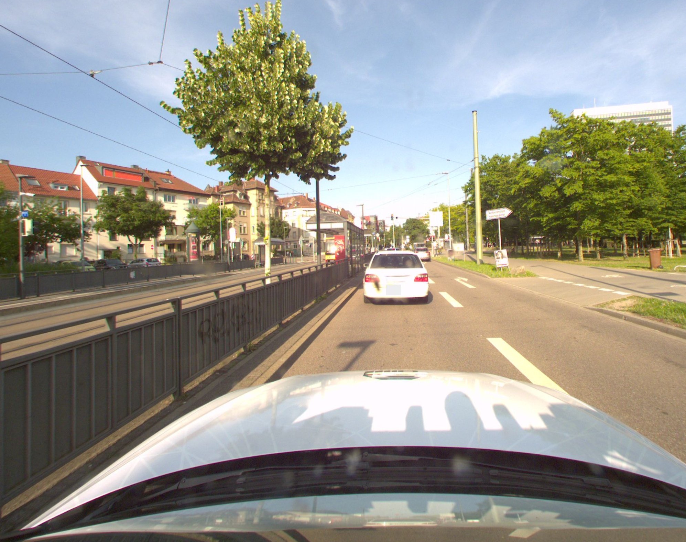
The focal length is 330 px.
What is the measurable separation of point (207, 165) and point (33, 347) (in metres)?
4.71

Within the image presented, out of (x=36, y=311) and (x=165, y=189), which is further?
(x=165, y=189)

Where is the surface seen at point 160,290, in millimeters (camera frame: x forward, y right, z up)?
(16983, -8374, -817)

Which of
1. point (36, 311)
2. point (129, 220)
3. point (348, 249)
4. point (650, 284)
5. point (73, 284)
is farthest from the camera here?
point (129, 220)

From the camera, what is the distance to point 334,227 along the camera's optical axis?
48.9 feet

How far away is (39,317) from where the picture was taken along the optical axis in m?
11.3

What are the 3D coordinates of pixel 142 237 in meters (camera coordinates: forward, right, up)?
(48.73, -26.51, 4.66)

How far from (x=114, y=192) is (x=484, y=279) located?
5893 centimetres

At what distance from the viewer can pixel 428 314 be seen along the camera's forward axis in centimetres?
779

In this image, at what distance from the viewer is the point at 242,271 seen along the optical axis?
2914 cm

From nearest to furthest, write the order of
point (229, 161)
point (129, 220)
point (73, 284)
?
point (229, 161), point (73, 284), point (129, 220)

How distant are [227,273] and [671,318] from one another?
88.4 ft

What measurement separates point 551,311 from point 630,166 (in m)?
18.4

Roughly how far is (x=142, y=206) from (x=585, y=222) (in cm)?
4943

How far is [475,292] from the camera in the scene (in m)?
10.7

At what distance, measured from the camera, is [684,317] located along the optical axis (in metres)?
5.47

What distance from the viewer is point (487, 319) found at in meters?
6.76

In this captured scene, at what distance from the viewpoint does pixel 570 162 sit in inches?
798

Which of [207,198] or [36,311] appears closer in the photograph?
[36,311]

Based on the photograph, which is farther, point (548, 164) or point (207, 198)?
point (207, 198)

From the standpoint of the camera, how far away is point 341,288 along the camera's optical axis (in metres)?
12.0

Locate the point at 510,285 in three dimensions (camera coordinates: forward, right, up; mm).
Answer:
(12518, 6663, -593)

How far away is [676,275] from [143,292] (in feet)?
70.4
